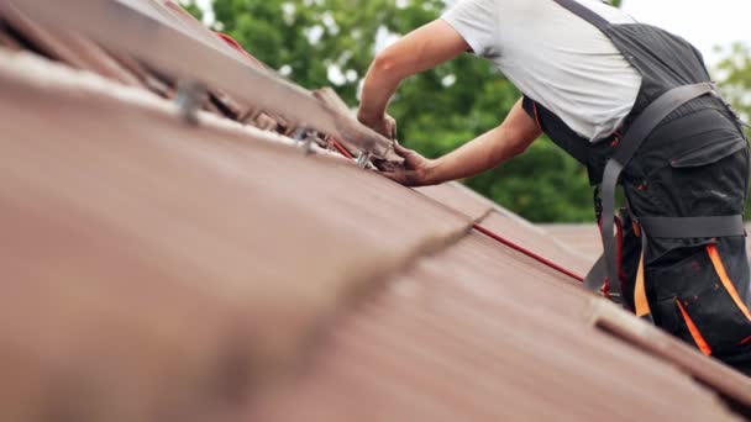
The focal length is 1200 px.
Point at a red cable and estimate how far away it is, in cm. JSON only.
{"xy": [489, 232], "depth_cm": 353.9}
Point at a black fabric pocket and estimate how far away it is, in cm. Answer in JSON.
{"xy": [710, 149], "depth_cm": 294.6}
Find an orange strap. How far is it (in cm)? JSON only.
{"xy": [726, 279], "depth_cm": 290.3}
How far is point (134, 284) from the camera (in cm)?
148.9
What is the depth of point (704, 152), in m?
2.936
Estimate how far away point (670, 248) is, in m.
2.964
